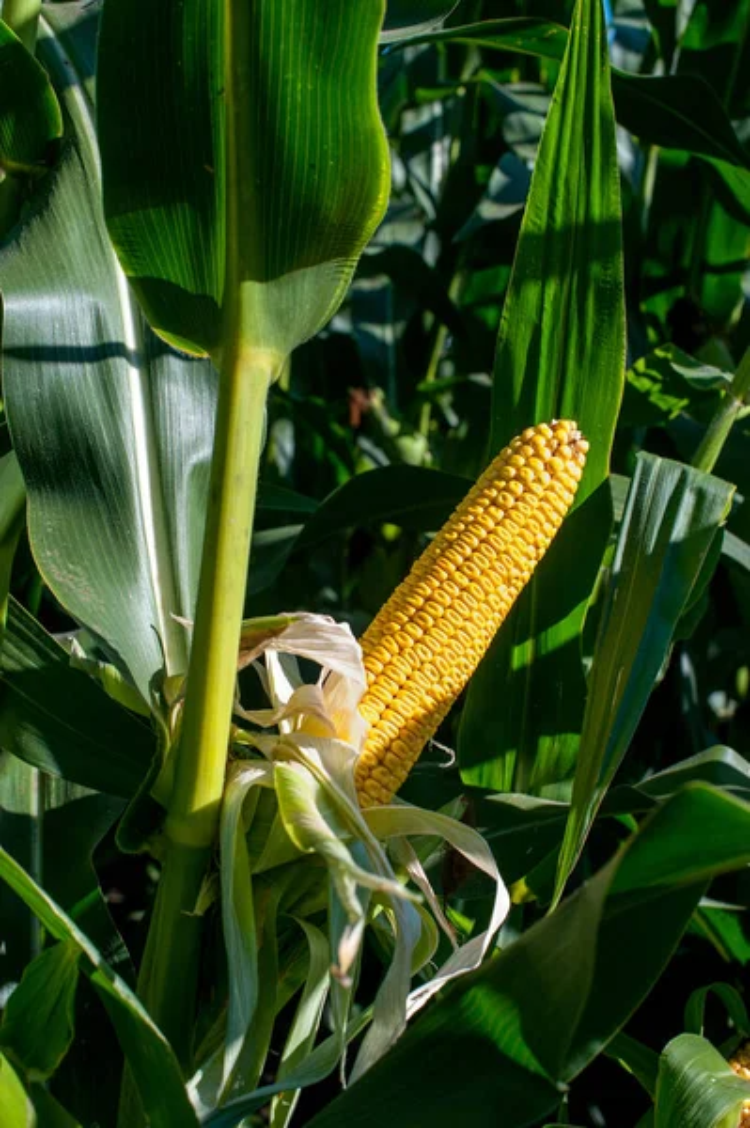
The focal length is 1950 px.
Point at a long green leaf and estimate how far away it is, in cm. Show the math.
Position in the image: (640, 617)
Edge pixels: (557, 892), (688, 467)
Size in the image = √((688 - 557)² + (892 - 467)²) = 445 px
Real size ≈ 19.2 cm
Depth = focal length × real size / size in the image = 1950 × 19.2 / 445 = 84.1 cm
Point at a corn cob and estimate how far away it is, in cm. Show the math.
Position in the image: (461, 600)
Edge pixels: (359, 799), (562, 420)
Size in the image = √((562 - 359)² + (799 - 420)²) = 430 px
Real size ≈ 18.3 cm
Depth = focal length × real size / size in the image = 1950 × 18.3 / 430 = 83.0 cm
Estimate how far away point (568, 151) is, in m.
0.906
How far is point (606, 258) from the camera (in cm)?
92.2
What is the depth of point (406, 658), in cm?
82.5
